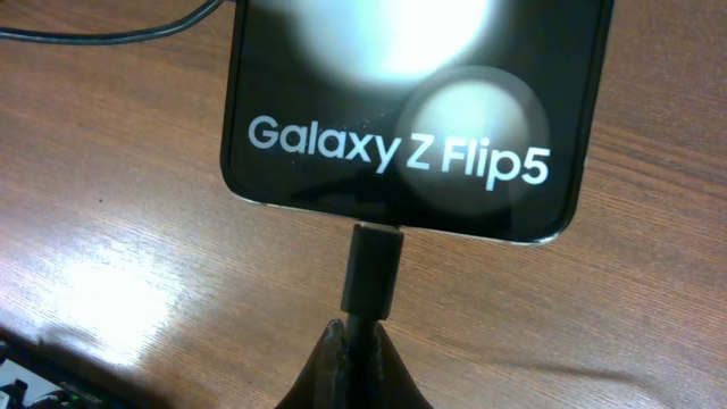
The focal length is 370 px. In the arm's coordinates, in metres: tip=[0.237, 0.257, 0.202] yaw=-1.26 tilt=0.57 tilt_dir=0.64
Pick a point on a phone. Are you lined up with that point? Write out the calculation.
Phone: at (410, 107)
Spot straight below the gripper: (414, 275)
Error right in the image ≈ 0.016 m
Error up in the image ≈ 0.050 m
Image right, in the arm's axes = (cos(yaw), sin(yaw)) = (cos(-1.26), sin(-1.26)) = (0.306, -0.952)
Image up, in the arm's axes = (-sin(yaw), cos(yaw)) = (0.952, 0.306)
Move = error right · image right + error up · image up = 0.016 · (0.306, -0.952) + 0.050 · (0.952, 0.306) = (0.052, 0.000) m
New position = tip + move = (0.237, 0.257) + (0.052, 0.000) = (0.289, 0.257) m
Distance to move = √(0.052² + 0.000²) = 0.052 m
Lined up (within 0.02 m)? 0.052 ≥ 0.02, so no
